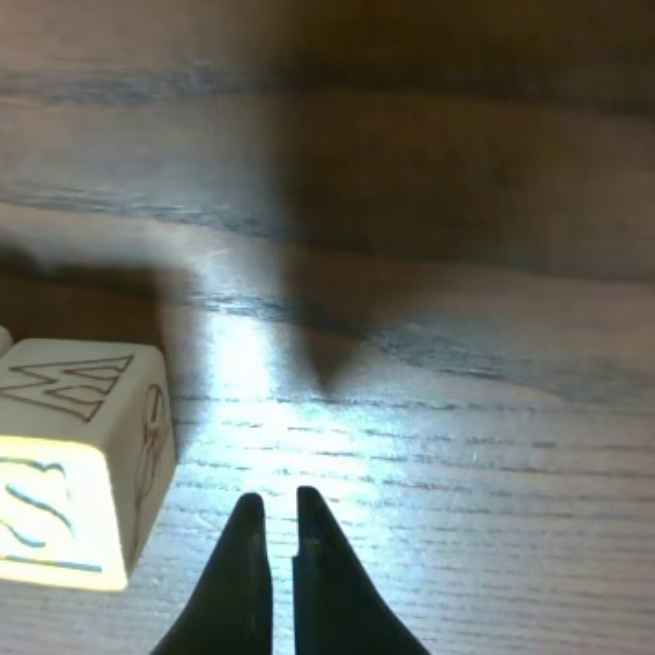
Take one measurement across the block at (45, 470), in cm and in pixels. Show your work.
Actual span ≈ 4.1 cm
Opposite edges: (39, 583), (52, 341)
Span in the image = √((52 - 39)² + (583 - 341)²) = 242 px
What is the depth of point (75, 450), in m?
0.085
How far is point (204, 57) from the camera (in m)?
0.087
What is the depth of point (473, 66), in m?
0.082
